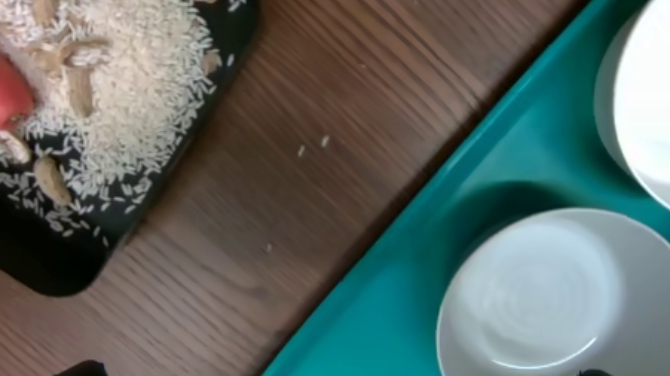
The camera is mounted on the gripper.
1. Is it the case that the spot at x=196, y=242 lies farther from the camera than the spot at x=669, y=27?
A: No
B: Yes
B: Yes
2. What distance separates the spot at x=397, y=357 from the spot at x=669, y=27?
A: 0.120 metres
B: 0.210 metres
C: 0.069 metres
B: 0.210 metres
3. Estimate how far the black tray at x=15, y=240 lies from the teal tray at x=372, y=351 in the physical scene.
A: 0.206 metres
B: 0.450 metres
A: 0.206 metres
4. What's the range from the camera to the black tray at x=15, y=240?
A: 0.540 metres
B: 0.127 metres
C: 0.062 metres
D: 0.262 metres
D: 0.262 metres
5. Measure the straight-line distance from the spot at x=196, y=242 to the spot at x=103, y=269.
A: 0.051 metres
B: 0.029 metres
A: 0.051 metres
6. Where along the depth axis is the spot at x=397, y=357, counting from the camera?
A: 0.459 metres
B: 0.770 metres
C: 0.273 metres
D: 1.294 metres
C: 0.273 metres
